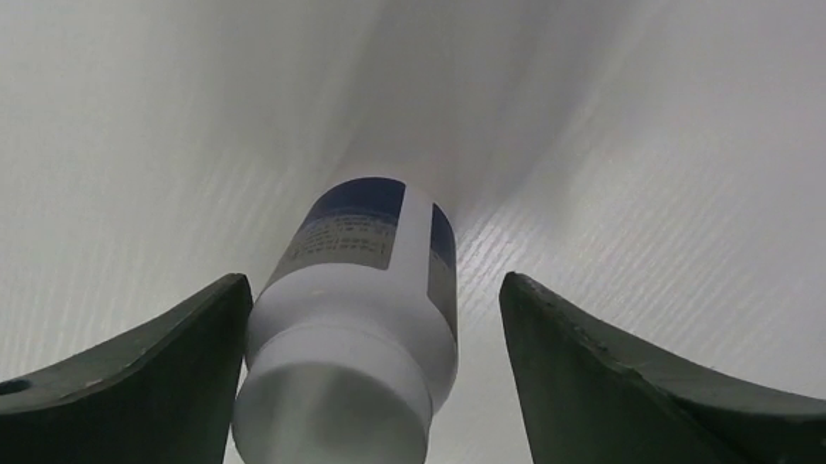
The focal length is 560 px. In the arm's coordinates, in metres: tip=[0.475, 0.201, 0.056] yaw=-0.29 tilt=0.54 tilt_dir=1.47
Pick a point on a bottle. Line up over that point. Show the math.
Bottle: at (359, 347)
Where the gripper would land: (374, 283)
Gap right in the picture: about 0.003 m
Gap up in the picture: about 0.011 m (measured parallel to the ground, though from here the point appears below the landing spot)
Picture right, in the arm's axes = (cos(yaw), sin(yaw)) = (cos(-0.29), sin(-0.29)) = (0.958, -0.286)
Picture up, in the arm's axes = (-sin(yaw), cos(yaw)) = (0.286, 0.958)
Move = gap right * picture right + gap up * picture up = 0.003 * (0.958, -0.286) + 0.011 * (0.286, 0.958) = (0.006, 0.010) m
Goal = tip + move = (0.475, 0.201) + (0.006, 0.010) = (0.481, 0.211) m
Length of the move = sqrt(0.006^2 + 0.010^2) = 0.012 m
Already lined up (within 0.02 m)? 0.012 < 0.02, so yes
